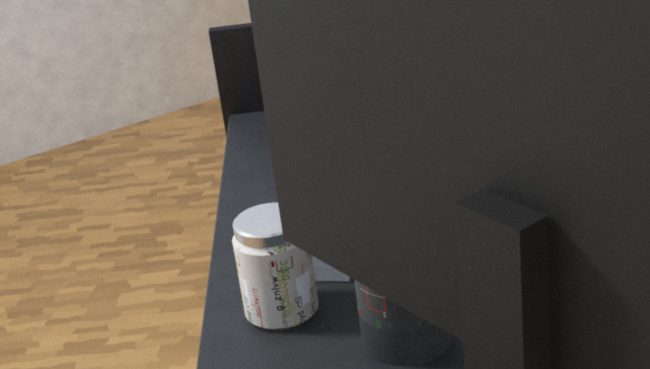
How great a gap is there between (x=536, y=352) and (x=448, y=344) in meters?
0.331

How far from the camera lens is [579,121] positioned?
0.561 m

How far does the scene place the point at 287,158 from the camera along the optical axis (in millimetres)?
837

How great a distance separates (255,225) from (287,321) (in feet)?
0.344

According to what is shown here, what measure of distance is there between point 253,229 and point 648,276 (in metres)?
0.498

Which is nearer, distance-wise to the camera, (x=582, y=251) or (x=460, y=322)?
(x=582, y=251)

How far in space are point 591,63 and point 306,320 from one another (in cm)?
56.0

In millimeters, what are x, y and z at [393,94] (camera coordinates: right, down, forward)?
(47, -62, 690)

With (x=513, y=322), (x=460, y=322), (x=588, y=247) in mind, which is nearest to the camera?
(x=588, y=247)

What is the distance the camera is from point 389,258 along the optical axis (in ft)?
2.516

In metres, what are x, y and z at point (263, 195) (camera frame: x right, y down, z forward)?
(-0.080, 0.014, 1.311)

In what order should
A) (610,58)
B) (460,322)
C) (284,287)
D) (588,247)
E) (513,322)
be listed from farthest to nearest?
(284,287), (460,322), (513,322), (588,247), (610,58)

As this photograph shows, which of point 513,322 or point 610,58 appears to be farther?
point 513,322

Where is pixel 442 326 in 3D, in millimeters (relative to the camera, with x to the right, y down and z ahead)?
(87, 105, 741)

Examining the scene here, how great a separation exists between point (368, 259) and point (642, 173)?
295 millimetres

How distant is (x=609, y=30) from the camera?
1.712 feet

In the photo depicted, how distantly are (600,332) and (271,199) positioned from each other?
2.404 ft

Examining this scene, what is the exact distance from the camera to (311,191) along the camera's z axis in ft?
2.705

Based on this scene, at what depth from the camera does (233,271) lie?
114.5 centimetres

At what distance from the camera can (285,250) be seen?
0.985m

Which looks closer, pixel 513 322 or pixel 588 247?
pixel 588 247

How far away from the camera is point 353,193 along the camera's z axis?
30.49 inches

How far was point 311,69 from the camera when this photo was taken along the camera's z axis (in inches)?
29.95
